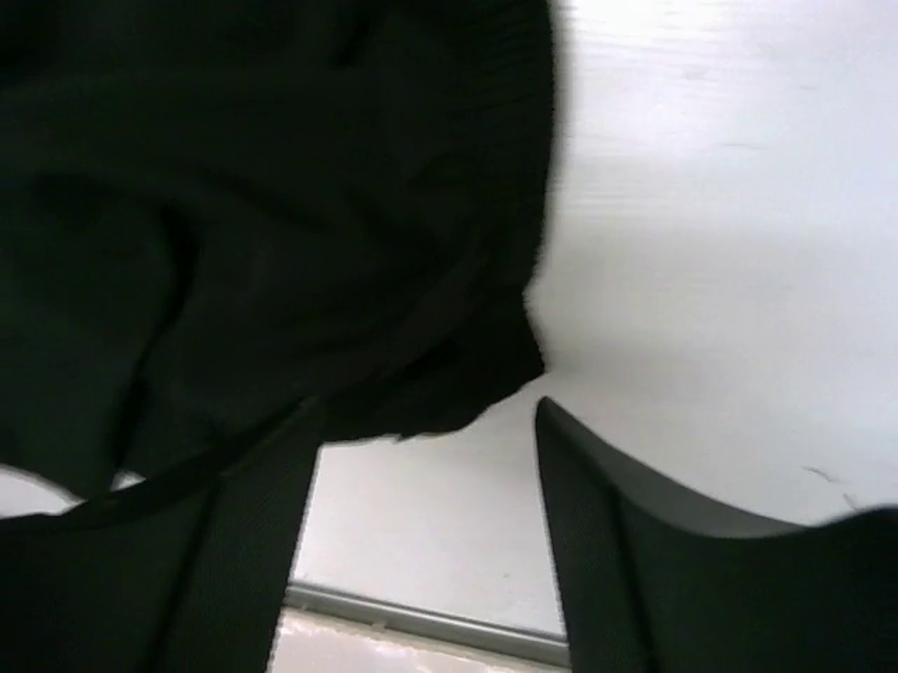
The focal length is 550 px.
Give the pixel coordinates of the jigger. I can't tell, because I don't see any jigger.
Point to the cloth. <265, 211>
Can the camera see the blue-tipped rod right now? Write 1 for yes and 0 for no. 0
